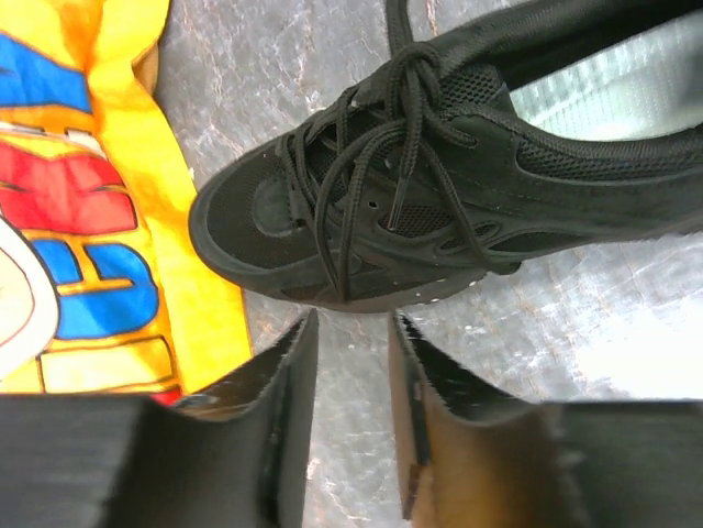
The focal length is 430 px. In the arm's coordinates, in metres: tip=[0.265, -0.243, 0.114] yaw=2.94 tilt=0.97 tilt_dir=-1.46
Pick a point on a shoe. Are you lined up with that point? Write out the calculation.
Shoe: pixel (533, 132)
Spot straight below the gripper: (419, 304)
Offset right in the picture ≈ 0.059 m
Offset up in the picture ≈ 0.058 m
Picture right, in the arm's axes = (cos(yaw), sin(yaw)) = (cos(2.94), sin(2.94)) = (-0.980, 0.200)
Picture up, in the arm's axes = (-sin(yaw), cos(yaw)) = (-0.200, -0.980)
Move = offset right · picture right + offset up · picture up = 0.059 · (-0.980, 0.200) + 0.058 · (-0.200, -0.980) = (-0.069, -0.045) m
Goal = tip + move = (0.265, -0.243) + (-0.069, -0.045) = (0.196, -0.288) m
Length of the move = √((-0.069)² + (-0.045)²) = 0.082 m
Lined up (within 0.02 m)? 0.082 ≥ 0.02, so no
